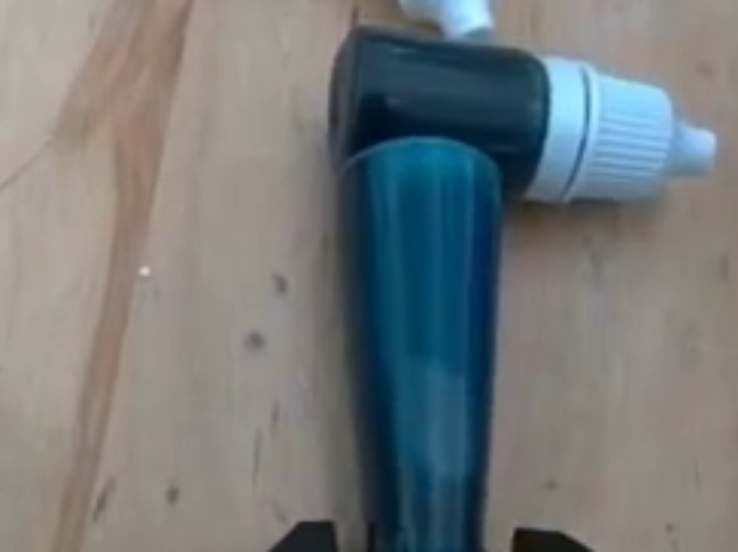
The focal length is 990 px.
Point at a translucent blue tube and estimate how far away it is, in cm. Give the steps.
Location: (423, 180)
Endpoints: (363, 442), (487, 440)
Apparent span = √((487 - 363)² + (442 - 440)²) = 124 px
True span ≈ 1.3 cm
Distance from the camera = focal length · true span / apparent span = 990 · 1.3 / 124 = 10.4 cm
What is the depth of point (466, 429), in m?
0.10
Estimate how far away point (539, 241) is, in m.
0.13
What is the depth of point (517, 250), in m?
0.13
